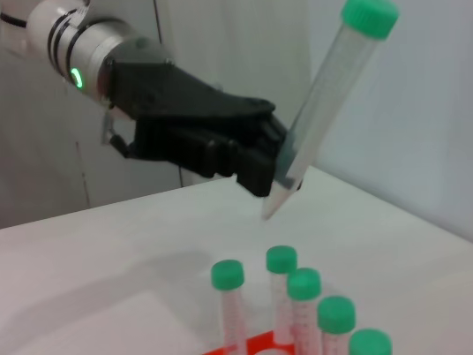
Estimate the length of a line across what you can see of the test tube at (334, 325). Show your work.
Actual span ≈ 1.8 cm
Opposite edges: (319, 325), (355, 325)
Span in the image = 355 − 319 = 36 px
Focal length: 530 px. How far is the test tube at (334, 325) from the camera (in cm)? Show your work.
Distance = focal length × actual span ÷ span in the image = 530 × 1.8 ÷ 36 = 26.5 cm
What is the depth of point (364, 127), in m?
0.78
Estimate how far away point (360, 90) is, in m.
0.77
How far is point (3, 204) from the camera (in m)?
2.12
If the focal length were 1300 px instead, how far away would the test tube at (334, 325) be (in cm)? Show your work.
Distance = focal length × actual span ÷ span in the image = 1300 × 1.8 ÷ 36 = 65.0 cm
